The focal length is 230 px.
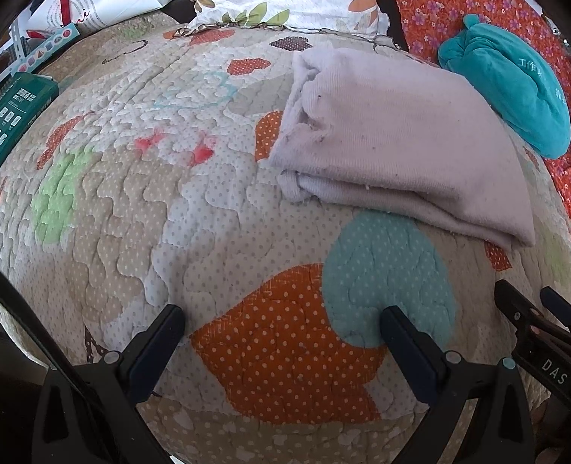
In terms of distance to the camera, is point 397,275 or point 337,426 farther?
point 397,275

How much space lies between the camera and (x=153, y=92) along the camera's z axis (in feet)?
0.665

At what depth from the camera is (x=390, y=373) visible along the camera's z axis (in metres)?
0.092

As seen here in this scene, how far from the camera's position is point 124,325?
93 mm

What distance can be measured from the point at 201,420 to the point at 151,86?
32.9 centimetres

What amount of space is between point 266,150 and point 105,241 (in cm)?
12.2

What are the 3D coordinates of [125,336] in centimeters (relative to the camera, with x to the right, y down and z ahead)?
(-8.3, 5.4, 9.0)

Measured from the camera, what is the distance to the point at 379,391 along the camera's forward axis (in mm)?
88

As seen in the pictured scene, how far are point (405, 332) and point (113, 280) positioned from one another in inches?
5.84

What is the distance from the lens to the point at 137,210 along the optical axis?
4.81 inches

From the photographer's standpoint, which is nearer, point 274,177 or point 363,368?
point 363,368

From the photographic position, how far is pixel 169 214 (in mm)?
122

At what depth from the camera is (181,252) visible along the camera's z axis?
4.46 inches

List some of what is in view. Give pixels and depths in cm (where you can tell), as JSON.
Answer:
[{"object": "pale lilac knit garment", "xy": [399, 137], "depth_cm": 11.5}, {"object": "green box", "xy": [7, 119]}]

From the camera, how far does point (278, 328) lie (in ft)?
0.330

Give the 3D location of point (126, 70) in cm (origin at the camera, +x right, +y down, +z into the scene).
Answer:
(-25.1, -26.2, 23.5)

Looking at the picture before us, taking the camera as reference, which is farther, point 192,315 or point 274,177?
point 274,177

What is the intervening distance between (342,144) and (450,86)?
6.09 inches
